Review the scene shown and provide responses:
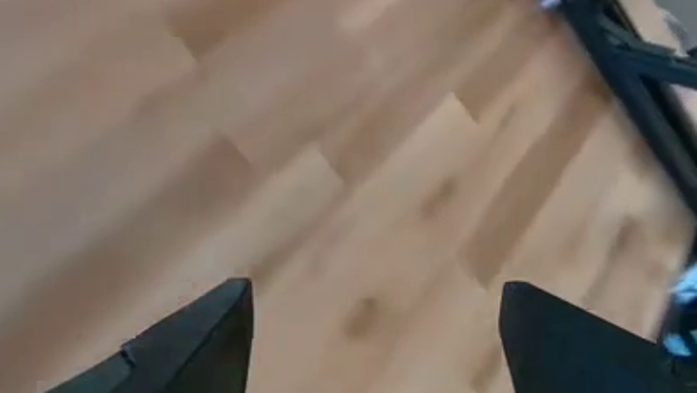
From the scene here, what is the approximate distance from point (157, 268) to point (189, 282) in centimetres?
2.0

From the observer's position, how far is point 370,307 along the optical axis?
15.23 inches

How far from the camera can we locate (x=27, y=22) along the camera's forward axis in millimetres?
308

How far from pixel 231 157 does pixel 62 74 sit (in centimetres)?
10.5

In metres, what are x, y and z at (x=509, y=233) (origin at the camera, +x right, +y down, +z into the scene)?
(0.133, 0.031, 0.475)

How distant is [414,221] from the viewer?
42.4 centimetres

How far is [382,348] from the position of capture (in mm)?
385

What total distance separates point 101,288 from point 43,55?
13.1cm

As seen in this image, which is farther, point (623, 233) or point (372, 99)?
point (623, 233)

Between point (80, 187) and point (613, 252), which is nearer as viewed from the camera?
point (80, 187)

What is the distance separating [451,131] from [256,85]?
171mm

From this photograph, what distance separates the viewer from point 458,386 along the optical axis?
1.352 feet

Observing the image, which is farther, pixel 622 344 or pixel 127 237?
pixel 127 237

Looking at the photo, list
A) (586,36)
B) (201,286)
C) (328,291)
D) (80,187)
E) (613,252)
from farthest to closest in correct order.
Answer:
(586,36) > (613,252) > (328,291) > (201,286) > (80,187)

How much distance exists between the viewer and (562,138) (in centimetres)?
54.3

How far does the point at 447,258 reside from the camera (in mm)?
433

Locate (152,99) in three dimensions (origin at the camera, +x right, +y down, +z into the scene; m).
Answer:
(-0.116, -0.057, 0.336)

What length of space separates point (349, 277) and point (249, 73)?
151 millimetres

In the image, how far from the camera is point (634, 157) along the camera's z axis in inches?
23.85

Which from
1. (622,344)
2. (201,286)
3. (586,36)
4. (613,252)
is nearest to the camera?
(622,344)

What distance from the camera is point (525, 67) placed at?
53.7 centimetres

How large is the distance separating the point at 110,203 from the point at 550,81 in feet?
1.38

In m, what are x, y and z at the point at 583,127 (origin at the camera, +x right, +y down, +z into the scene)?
(0.231, -0.067, 0.567)
